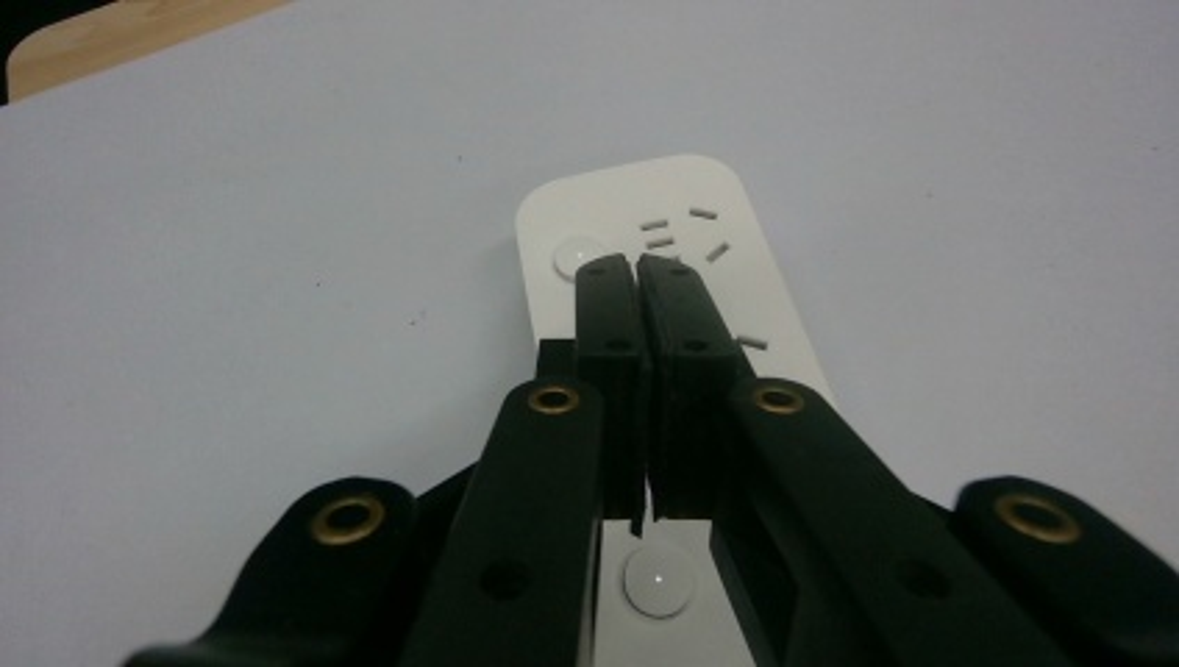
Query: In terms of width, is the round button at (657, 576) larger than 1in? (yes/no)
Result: no
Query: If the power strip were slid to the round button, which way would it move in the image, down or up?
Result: down
